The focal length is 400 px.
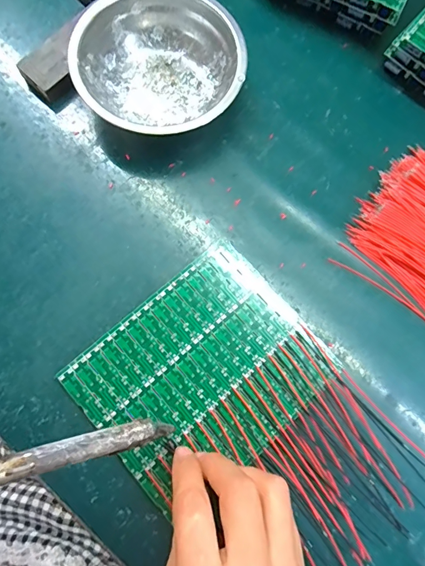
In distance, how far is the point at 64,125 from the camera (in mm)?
314

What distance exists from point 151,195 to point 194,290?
0.280ft

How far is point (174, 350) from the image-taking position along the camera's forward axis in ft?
0.892

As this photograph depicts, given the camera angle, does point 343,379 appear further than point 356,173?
No

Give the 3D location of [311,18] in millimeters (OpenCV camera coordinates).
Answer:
(88, -235, 344)

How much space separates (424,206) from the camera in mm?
295

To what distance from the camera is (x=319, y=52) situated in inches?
13.32

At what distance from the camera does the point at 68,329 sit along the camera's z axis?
0.285 metres

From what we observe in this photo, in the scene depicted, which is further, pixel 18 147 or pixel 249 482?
pixel 18 147

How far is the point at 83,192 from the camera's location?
30.4cm

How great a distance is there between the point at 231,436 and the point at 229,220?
15.6 cm

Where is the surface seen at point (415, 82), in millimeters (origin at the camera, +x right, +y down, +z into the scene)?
(172, -170, 331)

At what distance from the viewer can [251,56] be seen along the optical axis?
337mm

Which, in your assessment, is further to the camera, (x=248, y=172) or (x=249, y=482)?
(x=248, y=172)

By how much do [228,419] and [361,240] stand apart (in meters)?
0.166

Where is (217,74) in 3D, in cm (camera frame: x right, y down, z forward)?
(0.4, -17.1, 31.9)

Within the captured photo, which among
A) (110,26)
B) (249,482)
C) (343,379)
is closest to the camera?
(249,482)

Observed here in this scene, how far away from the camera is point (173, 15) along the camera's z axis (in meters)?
0.313

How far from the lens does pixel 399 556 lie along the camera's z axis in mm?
265

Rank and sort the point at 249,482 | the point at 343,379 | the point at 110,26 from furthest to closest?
the point at 110,26, the point at 343,379, the point at 249,482

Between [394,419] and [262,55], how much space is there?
0.310m

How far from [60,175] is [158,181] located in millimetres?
76

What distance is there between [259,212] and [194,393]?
145 mm
